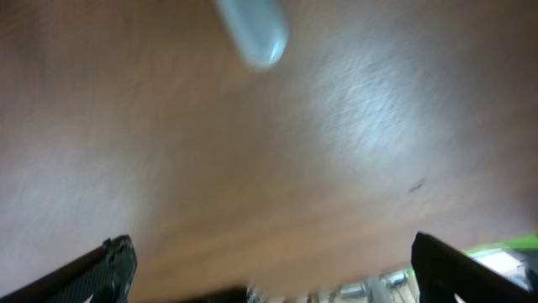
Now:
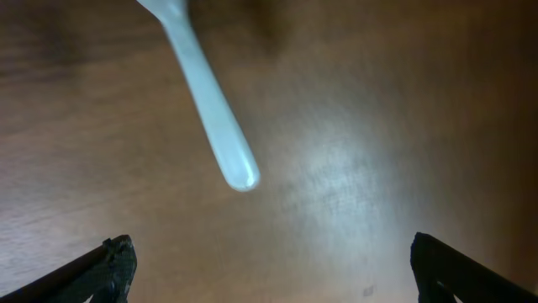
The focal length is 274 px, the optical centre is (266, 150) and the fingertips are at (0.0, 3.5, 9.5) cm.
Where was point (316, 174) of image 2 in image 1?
[354, 41]
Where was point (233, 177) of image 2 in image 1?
[254, 54]
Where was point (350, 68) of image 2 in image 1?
out of view
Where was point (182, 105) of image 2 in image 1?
out of view
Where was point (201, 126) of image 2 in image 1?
out of view
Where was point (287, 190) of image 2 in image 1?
[320, 62]
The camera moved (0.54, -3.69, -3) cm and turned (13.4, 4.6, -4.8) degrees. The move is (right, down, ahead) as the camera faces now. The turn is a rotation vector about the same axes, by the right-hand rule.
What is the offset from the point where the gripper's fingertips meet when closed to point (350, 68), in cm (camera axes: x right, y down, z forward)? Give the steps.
Same point in image 1: out of view, so can't triangulate
Estimated depth ≈ 15.2 cm
Right of the camera = (x - centre x) × depth / focal length = (350 - 266) × 15.2 / 274 = 4.7 cm
Down from the camera = (y - centre y) × depth / focal length = (68 - 150) × 15.2 / 274 = -4.5 cm
Offset = (right, down, depth) - fingertips = (4.7, -4.5, 15.2) - (0.0, 3.5, 9.5) = (4.7, -8.0, 5.7) cm
Between the fingers? no
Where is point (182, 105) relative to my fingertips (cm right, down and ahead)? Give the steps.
Same point in image 1: out of view, so can't triangulate
Estimated depth ≈ 15.2 cm
Right of the camera = (x - centre x) × depth / focal length = (182 - 266) × 15.2 / 274 = -4.7 cm
Down from the camera = (y - centre y) × depth / focal length = (105 - 150) × 15.2 / 274 = -2.5 cm
Offset = (right, down, depth) - fingertips = (-4.7, -2.5, 15.2) - (0.0, 3.5, 9.5) = (-4.7, -6.0, 5.7) cm
Between the fingers? no
